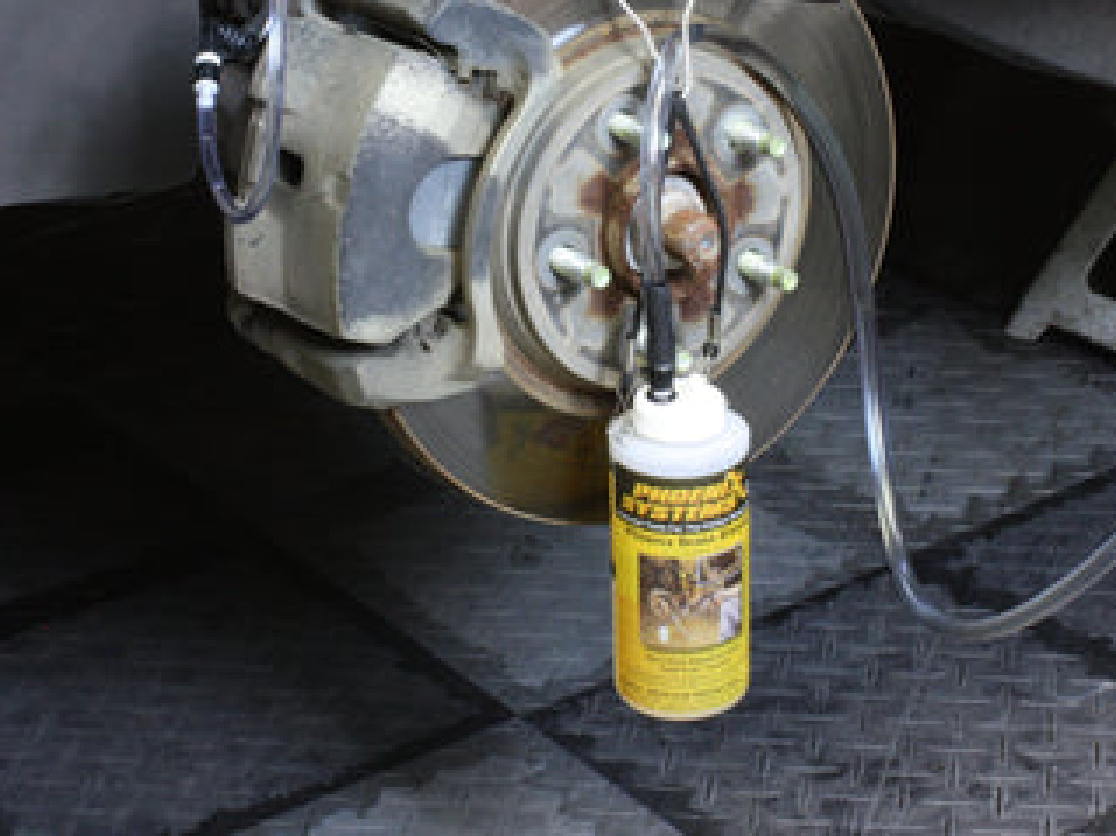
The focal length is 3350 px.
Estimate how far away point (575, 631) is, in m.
1.66
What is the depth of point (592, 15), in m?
1.44
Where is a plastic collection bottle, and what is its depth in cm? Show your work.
Position in the image: (680, 554)
Edges: (680, 379), (680, 718)
Size in the image = 718 − 379 = 339 px
Actual size ≈ 14.5 cm
Distance from the camera = focal length × actual size / size in the image = 3350 × 14.5 / 339 = 143.3 cm
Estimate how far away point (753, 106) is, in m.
1.48
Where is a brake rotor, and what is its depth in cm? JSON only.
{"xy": [599, 187], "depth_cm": 144.9}
